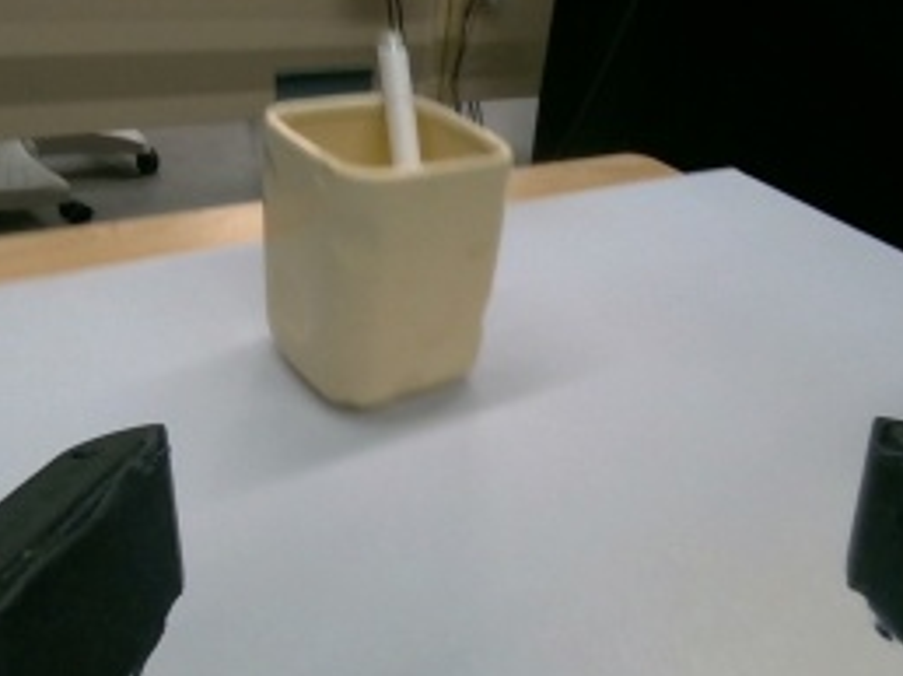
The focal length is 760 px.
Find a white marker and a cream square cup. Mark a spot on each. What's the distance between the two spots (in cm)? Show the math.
White marker: pixel (390, 47), depth ~ 31.1 cm
Cream square cup: pixel (383, 232), depth ~ 27.5 cm
Difference in the image plane ~ 8.5 cm
Depth difference = 31.1 - 27.5 = 3.6 cm
Straight-line distance = sqrt(difference in the image plane**2 + depth difference**2) = sqrt(8.5**2 + 3.6**2) = 9.2 cm
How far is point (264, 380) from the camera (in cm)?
34.6
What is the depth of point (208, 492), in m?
0.288
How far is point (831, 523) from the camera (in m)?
0.311
